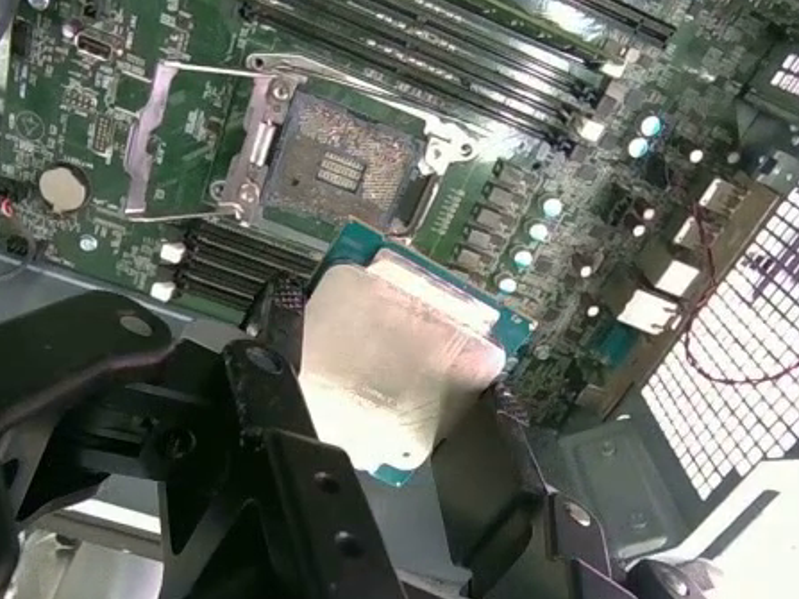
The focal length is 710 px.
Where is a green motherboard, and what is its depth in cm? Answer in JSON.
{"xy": [524, 131], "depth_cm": 29.8}
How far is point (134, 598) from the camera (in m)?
0.401
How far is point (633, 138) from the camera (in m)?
0.296
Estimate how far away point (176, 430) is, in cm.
10.6
